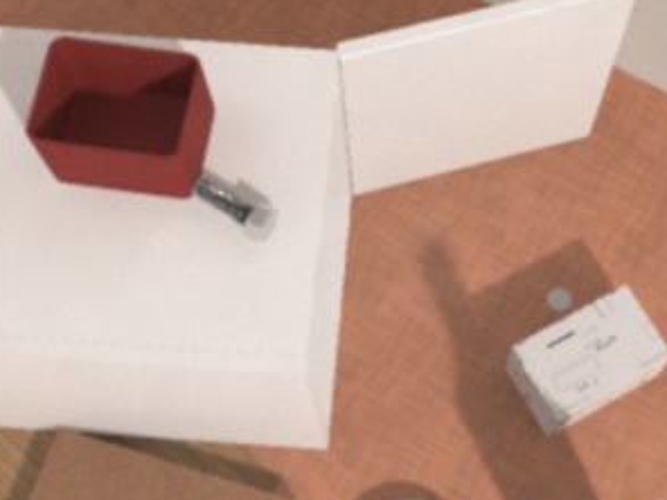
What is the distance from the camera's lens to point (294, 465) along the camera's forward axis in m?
1.031

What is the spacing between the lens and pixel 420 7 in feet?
3.954

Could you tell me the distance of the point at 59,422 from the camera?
101.9 centimetres

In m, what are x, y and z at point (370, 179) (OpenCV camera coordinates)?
(0.037, -0.069, 1.100)

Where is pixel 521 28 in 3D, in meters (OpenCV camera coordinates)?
(0.153, -0.180, 0.912)

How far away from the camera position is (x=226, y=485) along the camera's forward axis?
3.264 ft

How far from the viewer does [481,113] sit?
40.64 inches

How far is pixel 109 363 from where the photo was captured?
0.812m

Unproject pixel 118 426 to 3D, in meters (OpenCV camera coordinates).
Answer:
(-0.192, 0.158, 1.016)

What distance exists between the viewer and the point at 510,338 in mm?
1064

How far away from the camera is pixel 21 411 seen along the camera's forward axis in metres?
0.988

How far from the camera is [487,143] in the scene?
1.092 m
